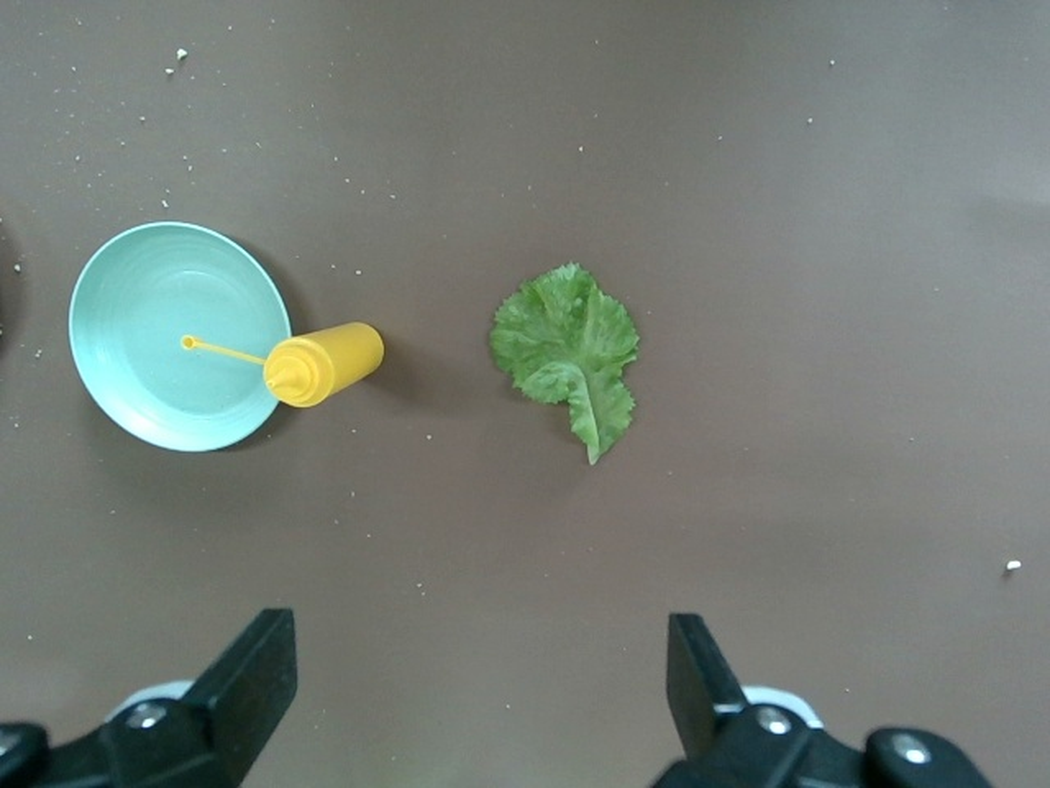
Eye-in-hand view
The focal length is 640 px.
**Question:** After rotating this photo by 180 degrees, is the lettuce leaf located at (563,337) to the left or right of the yellow squeeze bottle located at (307,368)?
(A) right
(B) left
**Answer:** B

**Question:** To have a horizontal scan of the image reach the lettuce leaf located at (563,337) only after the yellow squeeze bottle located at (307,368), should it begin at the right or left edge?
(A) right
(B) left
**Answer:** B

